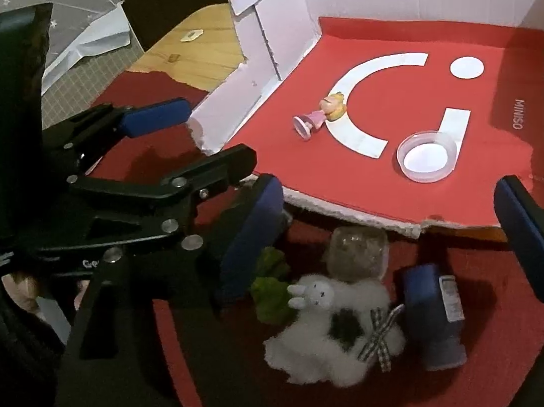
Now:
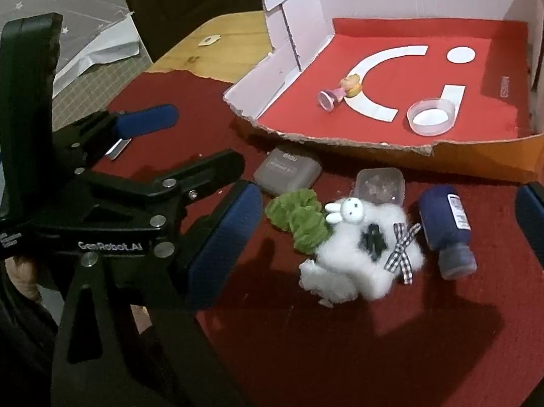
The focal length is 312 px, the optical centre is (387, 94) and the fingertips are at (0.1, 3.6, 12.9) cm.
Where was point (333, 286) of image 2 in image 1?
[300, 369]
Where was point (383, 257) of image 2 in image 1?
[356, 347]
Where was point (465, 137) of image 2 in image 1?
[467, 192]
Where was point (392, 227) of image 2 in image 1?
[369, 313]
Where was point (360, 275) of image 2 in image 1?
[329, 363]
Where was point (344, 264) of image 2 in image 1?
[311, 351]
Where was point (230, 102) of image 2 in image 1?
[193, 126]
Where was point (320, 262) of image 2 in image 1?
[284, 344]
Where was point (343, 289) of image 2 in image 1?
[312, 373]
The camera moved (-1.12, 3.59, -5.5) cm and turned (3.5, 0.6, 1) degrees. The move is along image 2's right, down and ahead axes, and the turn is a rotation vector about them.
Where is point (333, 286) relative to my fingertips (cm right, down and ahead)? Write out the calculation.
Match in image 1: (300, 369)
Lens distortion: too large to triangulate
Depth ≈ 15.1 cm
Right of the camera ≈ -3.1 cm
Down from the camera ≈ 11.0 cm
From the fingertips = (right, down, depth) - fingertips = (-3.1, 11.0, 15.1) - (0.1, 3.6, 12.9) = (-3.2, 7.4, 2.2) cm
Between the fingers? no
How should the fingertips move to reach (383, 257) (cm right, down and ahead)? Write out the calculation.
Match in image 1: (356, 347)
Lens distortion: too large to triangulate
Depth ≈ 16.0 cm
Right of the camera ≈ -0.2 cm
Down from the camera ≈ 9.3 cm
From the fingertips = (right, down, depth) - fingertips = (-0.2, 9.3, 16.0) - (0.1, 3.6, 12.9) = (-0.3, 5.7, 3.1) cm
Between the fingers? no
